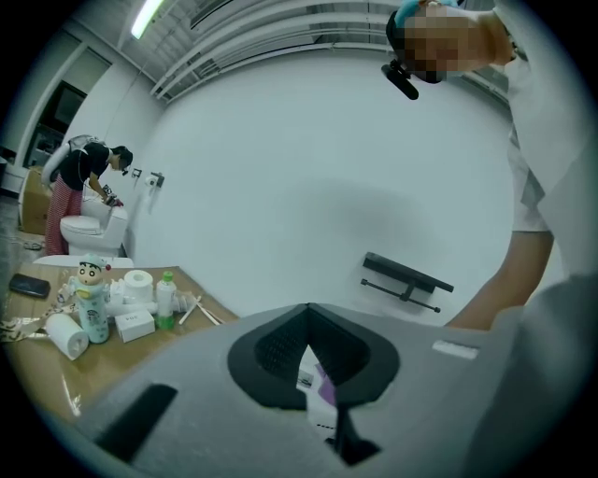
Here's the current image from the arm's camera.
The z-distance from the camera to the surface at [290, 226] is 53.3 cm.
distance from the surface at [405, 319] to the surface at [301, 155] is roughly 76.7 cm
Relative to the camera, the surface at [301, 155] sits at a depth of 56.6 cm.
